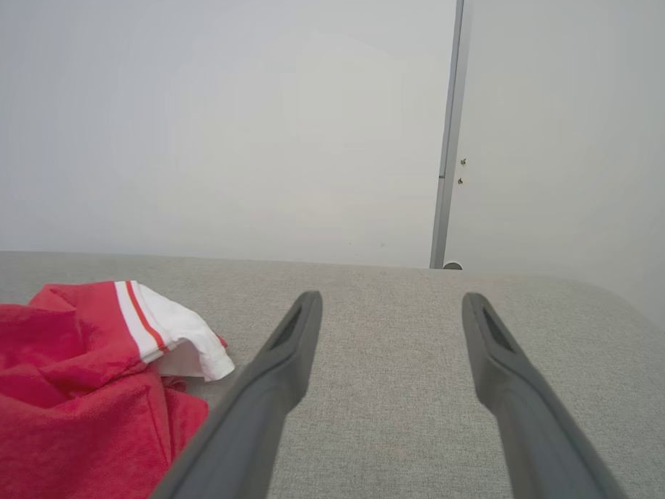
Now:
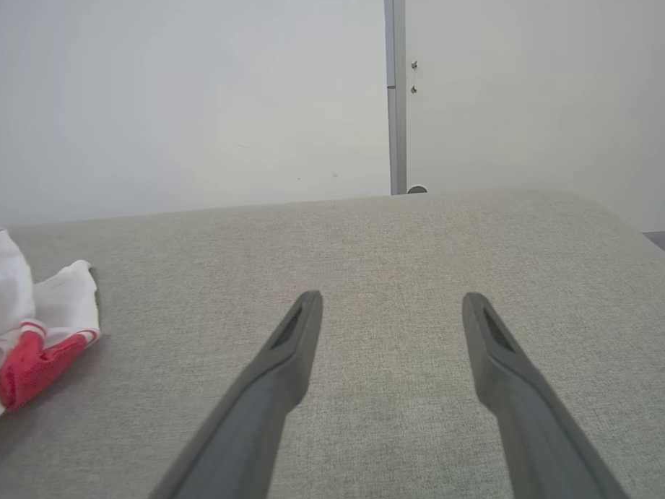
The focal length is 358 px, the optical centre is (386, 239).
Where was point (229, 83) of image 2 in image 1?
[306, 158]
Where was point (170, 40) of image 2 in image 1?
[266, 119]
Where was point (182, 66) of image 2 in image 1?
[270, 140]
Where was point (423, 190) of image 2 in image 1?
[459, 267]
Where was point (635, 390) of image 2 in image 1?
[647, 465]
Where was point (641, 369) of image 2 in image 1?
[653, 448]
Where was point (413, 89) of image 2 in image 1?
[459, 180]
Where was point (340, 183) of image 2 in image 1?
[383, 251]
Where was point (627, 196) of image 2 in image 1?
[653, 295]
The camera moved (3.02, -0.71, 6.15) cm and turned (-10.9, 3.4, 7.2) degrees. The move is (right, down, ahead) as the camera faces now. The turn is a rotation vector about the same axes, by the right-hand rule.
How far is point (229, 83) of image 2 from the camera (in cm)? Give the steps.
In image 1: (306, 158)
Lens distortion: small
With the camera's turn undone = (306, 158) rotated by (10.9, -3.4, -7.2) degrees = (263, 94)
Shift in x = 263 − 229 = 34 px
Pixels from centre = 263 − 386 = -123 px
Depth = (focal length × move right − pixels from centre × move ahead) / shift = (358 × 3.02 − (-123) × 6.15) / 34 = (1081.16 − (-756.45)) / 34 = 1837.61 / 34 = 54.0 cm
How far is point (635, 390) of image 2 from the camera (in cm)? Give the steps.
In image 1: (647, 465)
Lens distortion: too large to triangulate
Depth by eye ≈ 21.7 cm
